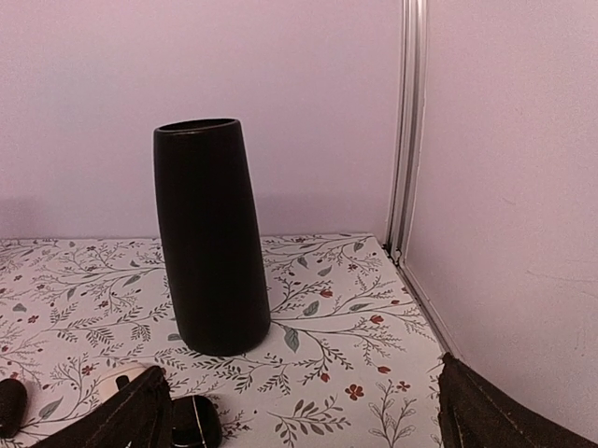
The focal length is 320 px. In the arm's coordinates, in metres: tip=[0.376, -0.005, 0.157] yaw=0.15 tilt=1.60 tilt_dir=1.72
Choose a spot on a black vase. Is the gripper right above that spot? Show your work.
Black vase: pixel (210, 239)
Going straight down, the gripper lands: below the image
Error right in the image ≈ -0.070 m
Error up in the image ≈ 0.148 m
Image right, in the arm's axes = (cos(yaw), sin(yaw)) = (cos(0.15), sin(0.15)) = (0.989, 0.149)
Image up, in the arm's axes = (-sin(yaw), cos(yaw)) = (-0.149, 0.989)
Move = error right × image right + error up × image up = -0.070 × (0.989, 0.149) + 0.148 × (-0.149, 0.989) = (-0.091, 0.136) m
New position = tip + move = (0.376, -0.005) + (-0.091, 0.136) = (0.285, 0.131) m
Length of the move = √((-0.091)² + 0.136²) = 0.164 m
Lined up (within 0.02 m)? 0.164 ≥ 0.02, so no
